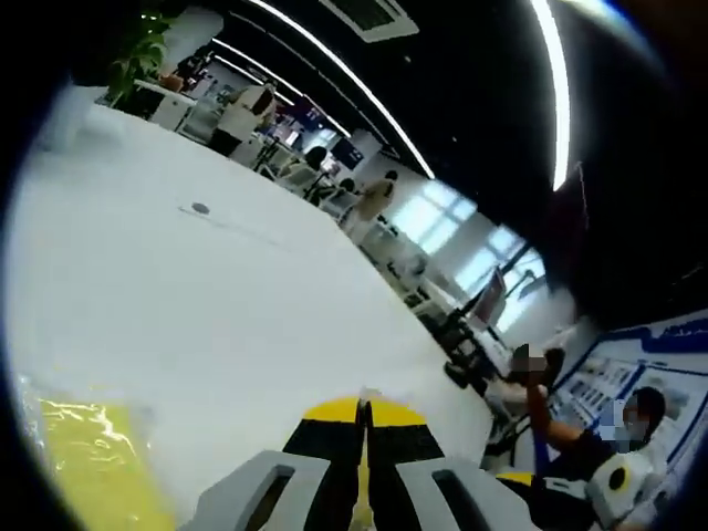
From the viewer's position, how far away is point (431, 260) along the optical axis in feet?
15.510

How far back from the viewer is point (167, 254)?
0.211 m

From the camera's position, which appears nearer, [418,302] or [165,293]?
[165,293]

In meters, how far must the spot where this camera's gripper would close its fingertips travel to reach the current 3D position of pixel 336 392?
0.165

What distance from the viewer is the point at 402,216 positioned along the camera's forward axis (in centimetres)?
527.7

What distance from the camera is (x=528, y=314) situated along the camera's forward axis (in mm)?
3522

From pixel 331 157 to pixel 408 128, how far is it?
204.3cm

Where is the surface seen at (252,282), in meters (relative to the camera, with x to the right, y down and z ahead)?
(-0.165, -0.010, 0.313)

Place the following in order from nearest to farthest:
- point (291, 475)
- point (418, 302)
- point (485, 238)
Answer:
point (291, 475) → point (418, 302) → point (485, 238)

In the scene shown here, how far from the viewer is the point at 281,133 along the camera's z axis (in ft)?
8.181

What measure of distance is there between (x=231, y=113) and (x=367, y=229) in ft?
9.536

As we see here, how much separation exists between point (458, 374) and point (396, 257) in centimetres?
432.7

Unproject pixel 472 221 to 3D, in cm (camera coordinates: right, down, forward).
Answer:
(223.9, -143.2, 445.7)

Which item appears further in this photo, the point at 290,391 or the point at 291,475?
the point at 290,391

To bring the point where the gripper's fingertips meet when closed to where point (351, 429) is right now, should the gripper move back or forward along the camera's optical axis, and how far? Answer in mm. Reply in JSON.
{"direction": "back", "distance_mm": 50}

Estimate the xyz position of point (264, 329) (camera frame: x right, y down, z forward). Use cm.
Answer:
(-12.4, 4.8, 26.4)

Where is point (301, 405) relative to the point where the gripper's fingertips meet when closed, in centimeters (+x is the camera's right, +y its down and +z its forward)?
(-6.5, 6.9, 9.1)

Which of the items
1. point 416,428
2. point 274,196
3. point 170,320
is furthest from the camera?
point 274,196

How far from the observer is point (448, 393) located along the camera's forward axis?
485 millimetres

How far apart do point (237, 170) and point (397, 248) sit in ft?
14.171

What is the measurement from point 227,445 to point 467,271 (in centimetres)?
470.8

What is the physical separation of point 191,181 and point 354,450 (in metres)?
0.572

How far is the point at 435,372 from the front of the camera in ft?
1.754

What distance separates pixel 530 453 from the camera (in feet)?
5.430

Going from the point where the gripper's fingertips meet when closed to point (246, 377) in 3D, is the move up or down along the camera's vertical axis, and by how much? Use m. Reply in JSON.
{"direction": "down", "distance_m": 0.034}

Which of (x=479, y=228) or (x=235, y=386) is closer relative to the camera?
(x=235, y=386)

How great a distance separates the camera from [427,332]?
0.752 metres
